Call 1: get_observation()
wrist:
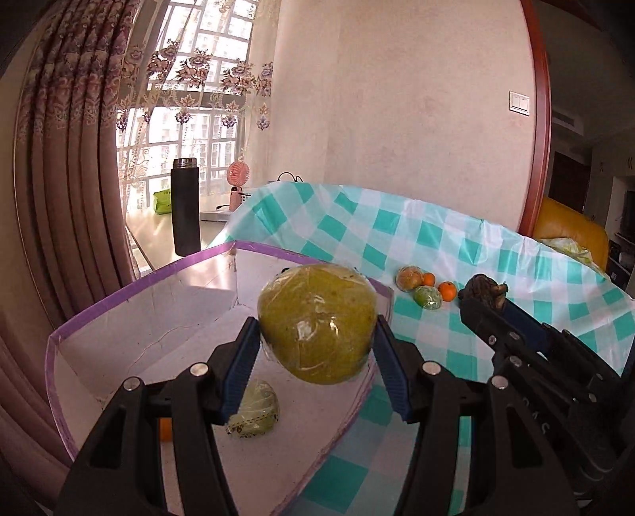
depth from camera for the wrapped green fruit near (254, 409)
About 19.9 centimeters.

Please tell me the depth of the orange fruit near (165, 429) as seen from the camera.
About 16.4 centimeters.

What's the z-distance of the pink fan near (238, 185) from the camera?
About 80.8 centimeters.

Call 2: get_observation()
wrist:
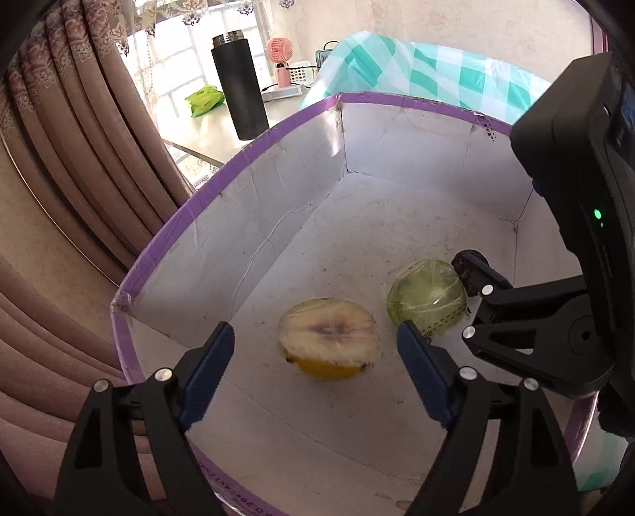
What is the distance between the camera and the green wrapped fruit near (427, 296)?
About 17.1 centimeters.

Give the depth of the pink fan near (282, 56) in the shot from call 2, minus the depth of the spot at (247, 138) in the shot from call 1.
-60.0 centimeters.

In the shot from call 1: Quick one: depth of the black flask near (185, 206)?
About 46.1 centimeters.

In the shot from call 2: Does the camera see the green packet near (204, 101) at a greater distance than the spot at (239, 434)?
Yes.

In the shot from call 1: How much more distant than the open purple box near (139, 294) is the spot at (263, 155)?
About 88.5 centimeters.

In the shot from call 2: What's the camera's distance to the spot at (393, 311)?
About 18.1 centimeters.

